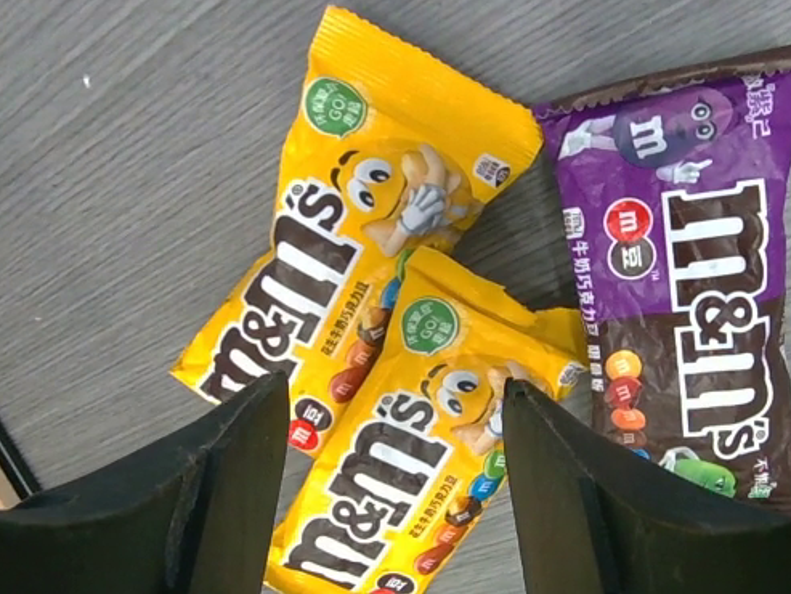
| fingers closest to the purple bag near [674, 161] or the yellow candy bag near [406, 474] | The yellow candy bag. |
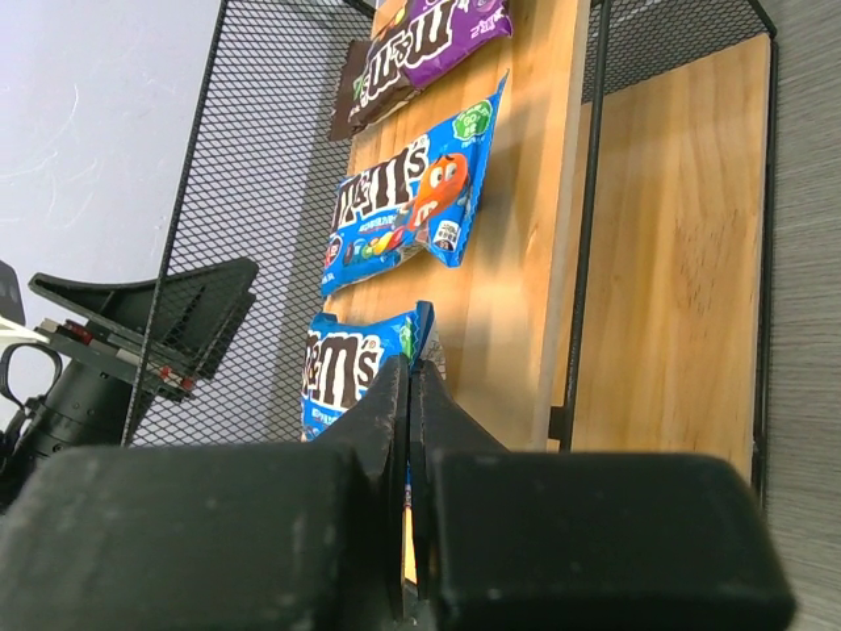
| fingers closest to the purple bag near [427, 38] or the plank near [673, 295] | The purple bag. |
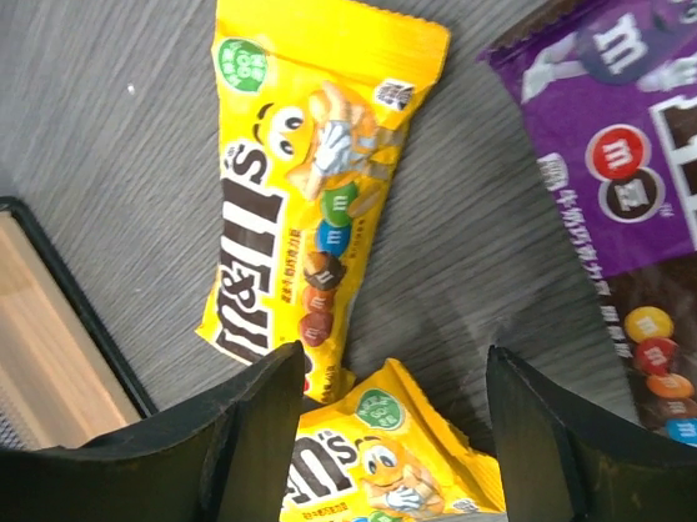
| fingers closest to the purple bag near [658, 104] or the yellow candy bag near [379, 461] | The yellow candy bag. |
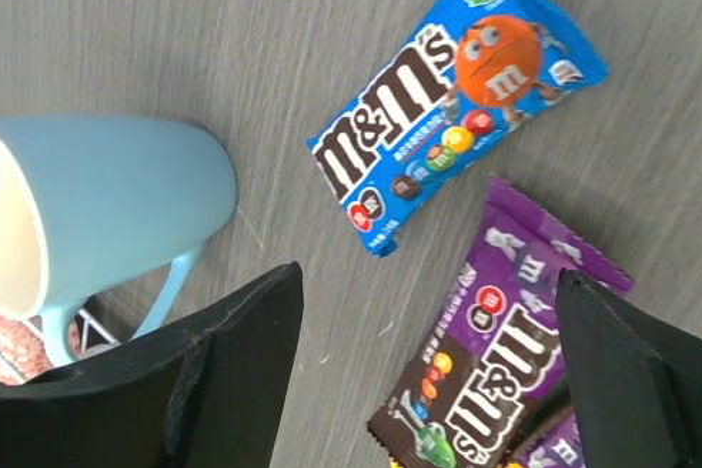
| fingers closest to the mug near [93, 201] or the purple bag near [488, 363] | The purple bag. |
